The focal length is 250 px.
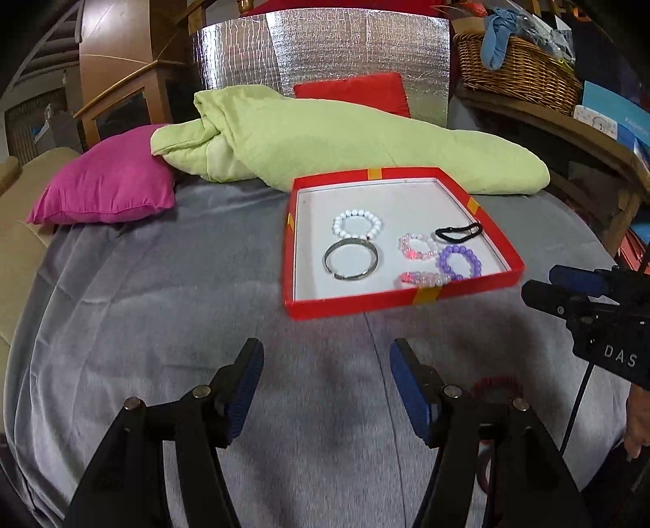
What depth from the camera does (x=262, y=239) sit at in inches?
13.39

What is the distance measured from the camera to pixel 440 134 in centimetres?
39.0

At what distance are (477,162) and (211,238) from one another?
500 millimetres

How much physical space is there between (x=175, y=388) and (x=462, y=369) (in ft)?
0.834

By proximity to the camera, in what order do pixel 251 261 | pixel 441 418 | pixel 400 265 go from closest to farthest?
pixel 441 418 → pixel 400 265 → pixel 251 261

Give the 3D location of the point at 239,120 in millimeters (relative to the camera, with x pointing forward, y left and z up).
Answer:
(356, 151, 280)

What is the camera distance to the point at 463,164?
15.03 inches

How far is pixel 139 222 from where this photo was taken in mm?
436

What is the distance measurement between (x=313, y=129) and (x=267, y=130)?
0.075m

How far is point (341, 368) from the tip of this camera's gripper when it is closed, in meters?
0.078

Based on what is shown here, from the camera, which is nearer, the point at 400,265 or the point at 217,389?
the point at 217,389

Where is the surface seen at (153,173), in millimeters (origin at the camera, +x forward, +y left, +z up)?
(369, 334, 206)

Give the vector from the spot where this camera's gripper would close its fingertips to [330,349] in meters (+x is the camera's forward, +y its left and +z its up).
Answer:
(0.080, -0.005, -0.026)

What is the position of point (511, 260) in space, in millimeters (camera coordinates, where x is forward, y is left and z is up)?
(237, -222, 22)

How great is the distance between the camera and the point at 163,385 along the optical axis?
0.605 ft

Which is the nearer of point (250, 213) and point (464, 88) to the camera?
point (250, 213)

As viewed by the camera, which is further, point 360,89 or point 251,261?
point 360,89

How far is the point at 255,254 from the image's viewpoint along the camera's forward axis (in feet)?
1.033

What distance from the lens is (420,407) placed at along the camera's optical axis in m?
0.071

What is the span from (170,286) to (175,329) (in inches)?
3.13

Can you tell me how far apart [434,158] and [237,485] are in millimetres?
524

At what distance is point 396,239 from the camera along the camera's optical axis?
302mm

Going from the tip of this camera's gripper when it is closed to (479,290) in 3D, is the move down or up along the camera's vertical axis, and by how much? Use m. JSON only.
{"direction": "up", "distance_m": 0.023}

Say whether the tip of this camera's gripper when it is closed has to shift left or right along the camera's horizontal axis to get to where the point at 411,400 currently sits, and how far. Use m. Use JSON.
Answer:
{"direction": "right", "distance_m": 0.031}

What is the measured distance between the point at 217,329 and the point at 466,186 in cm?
46.9

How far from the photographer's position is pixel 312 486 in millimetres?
129

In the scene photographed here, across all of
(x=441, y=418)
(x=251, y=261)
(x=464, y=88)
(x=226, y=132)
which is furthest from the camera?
(x=464, y=88)
